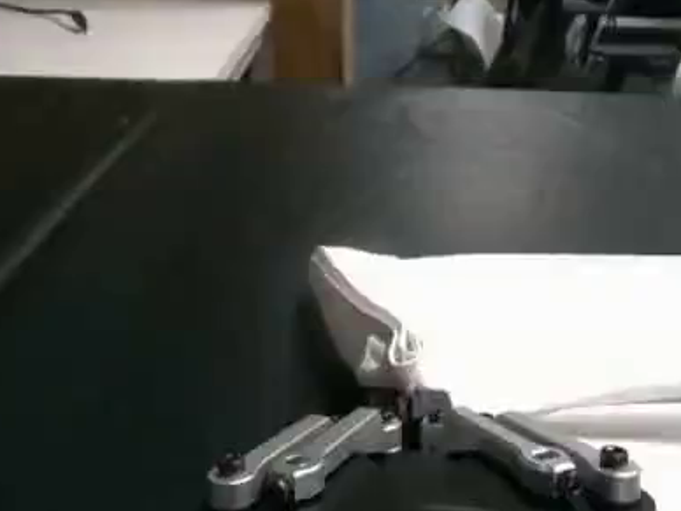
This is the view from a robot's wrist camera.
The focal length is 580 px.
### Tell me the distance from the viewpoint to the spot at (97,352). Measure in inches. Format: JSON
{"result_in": 9.9}

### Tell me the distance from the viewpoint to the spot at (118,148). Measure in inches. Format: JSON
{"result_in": 16.5}

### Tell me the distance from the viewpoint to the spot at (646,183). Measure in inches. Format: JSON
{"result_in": 14.5}

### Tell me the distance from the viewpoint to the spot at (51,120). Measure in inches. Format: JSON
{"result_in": 18.2}

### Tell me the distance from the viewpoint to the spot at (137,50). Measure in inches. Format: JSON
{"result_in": 26.2}

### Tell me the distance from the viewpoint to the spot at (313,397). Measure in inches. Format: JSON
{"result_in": 9.0}

